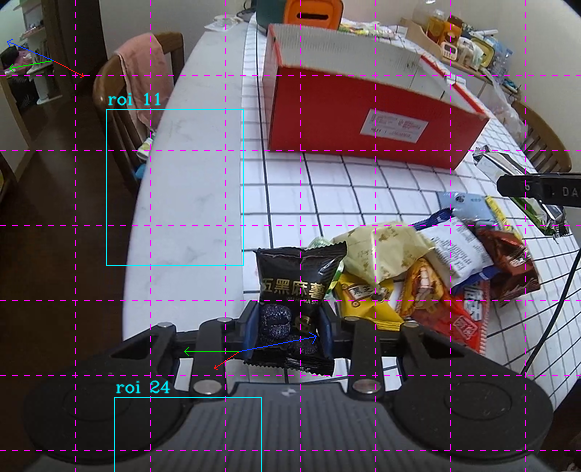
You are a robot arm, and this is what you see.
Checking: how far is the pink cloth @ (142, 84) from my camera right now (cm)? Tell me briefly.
Approximately 51.4 cm.
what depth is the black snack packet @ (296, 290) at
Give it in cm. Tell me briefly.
Looks like 13.6 cm.
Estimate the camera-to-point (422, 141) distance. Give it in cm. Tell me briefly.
I'd estimate 29.6 cm.
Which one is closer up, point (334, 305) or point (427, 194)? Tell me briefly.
Point (334, 305) is nearer.
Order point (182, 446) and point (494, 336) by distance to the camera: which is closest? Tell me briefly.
It looks like point (182, 446) is nearer.
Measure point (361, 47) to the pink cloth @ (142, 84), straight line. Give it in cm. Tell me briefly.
I get 50.7 cm.
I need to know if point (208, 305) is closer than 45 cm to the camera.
Yes.
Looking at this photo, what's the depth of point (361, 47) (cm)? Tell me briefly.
Point (361, 47) sits about 36.2 cm away.
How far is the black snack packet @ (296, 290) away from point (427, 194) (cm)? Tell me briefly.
Approximately 25.7 cm.
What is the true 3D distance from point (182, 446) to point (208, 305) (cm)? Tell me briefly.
I'd say 17.1 cm.
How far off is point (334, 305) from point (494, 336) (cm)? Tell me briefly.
Estimated: 18.7 cm.
